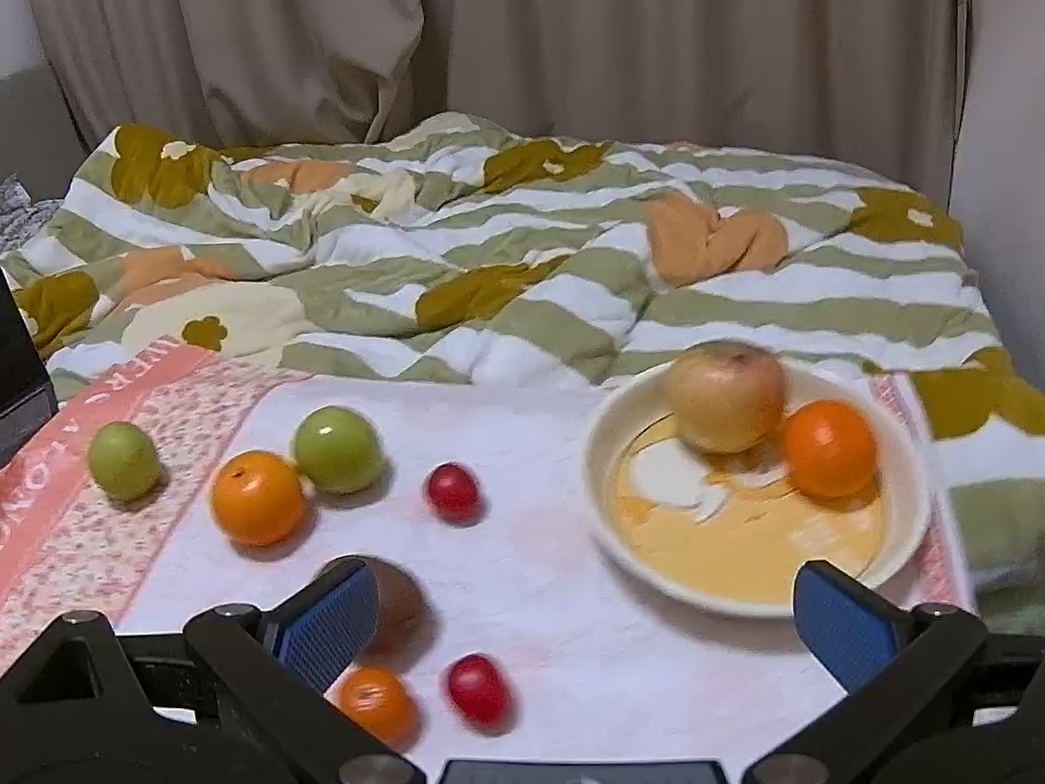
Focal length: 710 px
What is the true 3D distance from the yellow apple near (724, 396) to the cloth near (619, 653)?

6.0 inches

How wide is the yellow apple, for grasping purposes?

2.7 inches

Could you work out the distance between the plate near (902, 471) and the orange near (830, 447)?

2.0 inches

